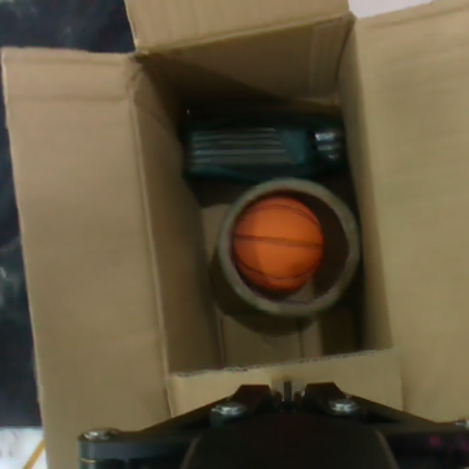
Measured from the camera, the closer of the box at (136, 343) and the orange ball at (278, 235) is the box.
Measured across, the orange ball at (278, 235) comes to 5.6 centimetres.
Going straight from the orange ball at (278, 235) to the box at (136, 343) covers 11.9 centimetres.
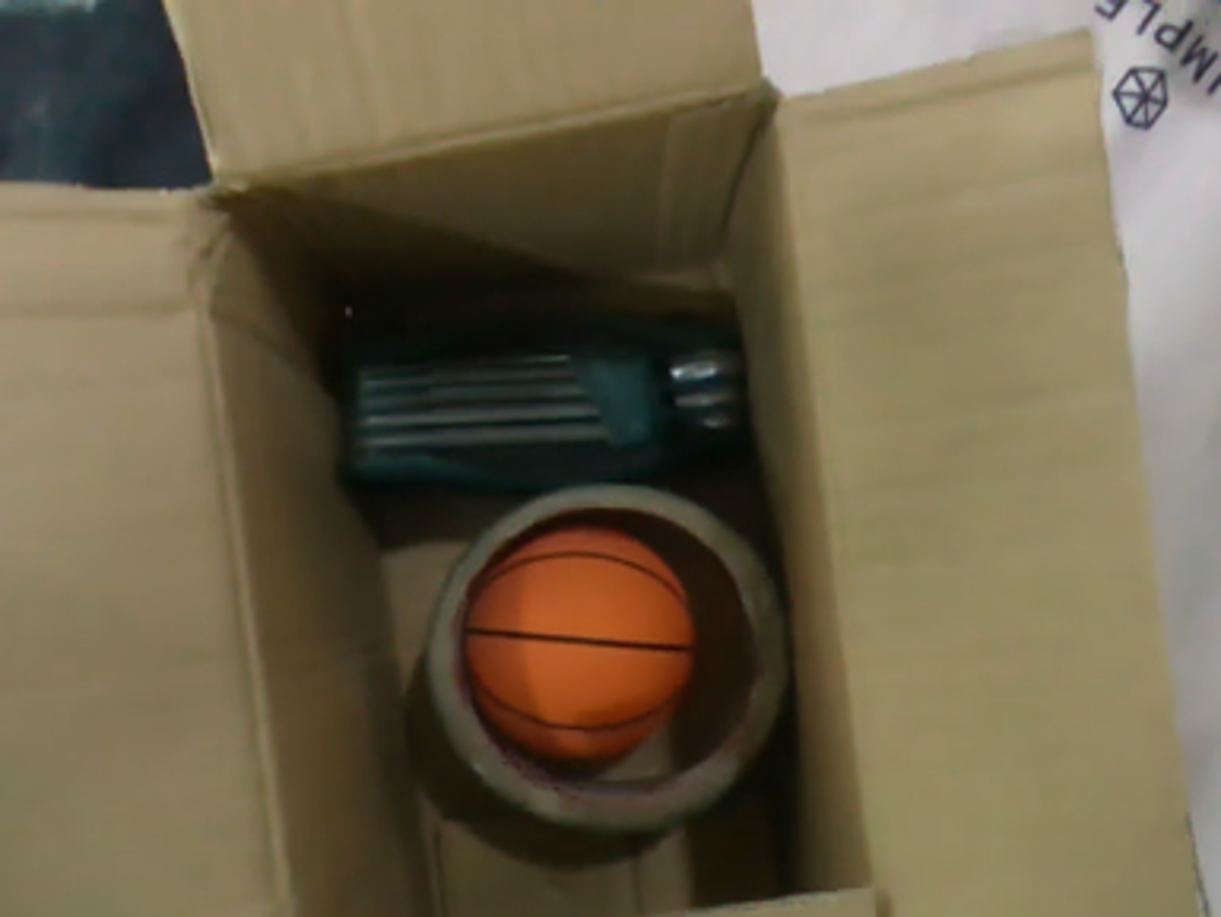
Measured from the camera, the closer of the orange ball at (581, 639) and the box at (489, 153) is the box.
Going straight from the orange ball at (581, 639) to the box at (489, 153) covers 12.0 centimetres.
